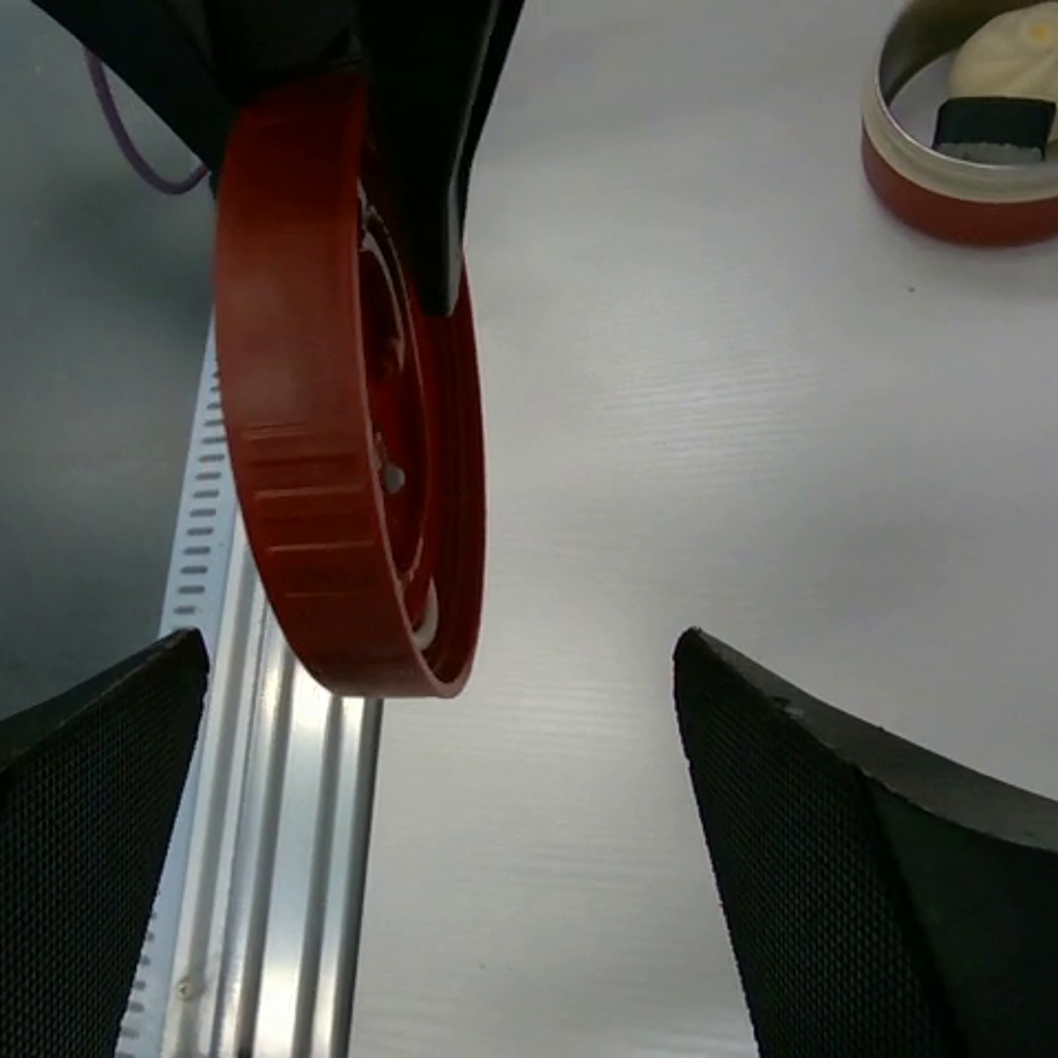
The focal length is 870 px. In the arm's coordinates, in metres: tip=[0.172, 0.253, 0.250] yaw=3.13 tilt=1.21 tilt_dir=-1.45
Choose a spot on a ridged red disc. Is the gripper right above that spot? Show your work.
Ridged red disc: pixel (349, 391)
Going straight down, the gripper lands at: (432, 653)
Gap right in the picture ≈ 0.006 m (measured in the arm's xy plane; from this camera angle, the point appears left of the landing spot)
Gap up in the picture ≈ 0.025 m
Picture right, in the arm's axes = (cos(yaw), sin(yaw)) = (cos(3.13), sin(3.13)) = (-1.000, 0.012)
Picture up, in the arm's axes = (-sin(yaw), cos(yaw)) = (-0.012, -1.000)
Move = gap right × picture right + gap up × picture up = 0.006 × (-1.000, 0.012) + 0.025 × (-0.012, -1.000) = (-0.006, -0.025) m
Target = tip + move = (0.172, 0.253) + (-0.006, -0.025) = (0.166, 0.228) m
Distance to move = √((-0.006)² + (-0.025)²) = 0.026 m
Lined up (within 0.02 m)? 0.026 ≥ 0.02, so no
